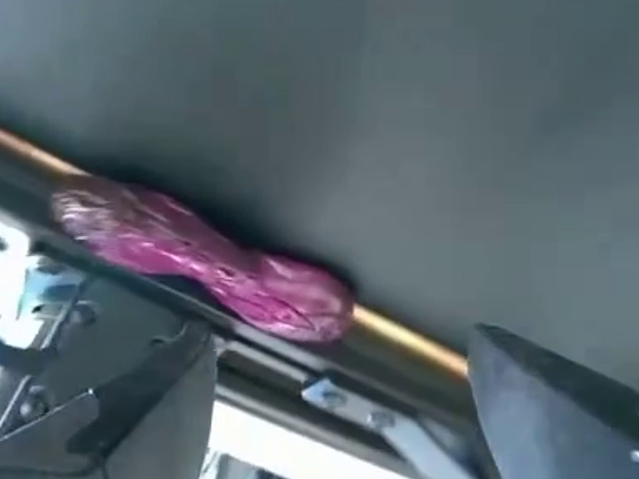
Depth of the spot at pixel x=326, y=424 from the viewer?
~18.6 cm
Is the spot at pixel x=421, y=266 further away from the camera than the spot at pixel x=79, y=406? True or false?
true
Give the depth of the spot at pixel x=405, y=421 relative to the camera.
~18.0 cm
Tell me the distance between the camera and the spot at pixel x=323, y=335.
~17.0 cm
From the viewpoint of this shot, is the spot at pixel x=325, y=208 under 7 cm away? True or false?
false
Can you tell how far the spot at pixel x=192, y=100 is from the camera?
~13.8 cm
